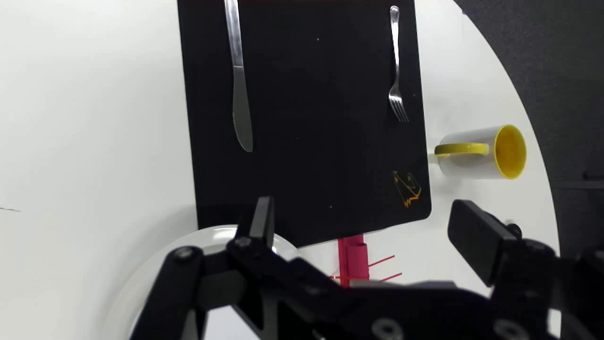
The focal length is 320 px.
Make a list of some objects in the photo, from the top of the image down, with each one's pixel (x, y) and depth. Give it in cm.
1. silver fork: [395, 97]; 50.0 cm
2. silver knife: [241, 113]; 38.6 cm
3. white and yellow mug: [499, 152]; 52.7 cm
4. black placemat: [334, 158]; 44.7 cm
5. red plastic object: [352, 250]; 44.0 cm
6. white plate: [224, 323]; 37.4 cm

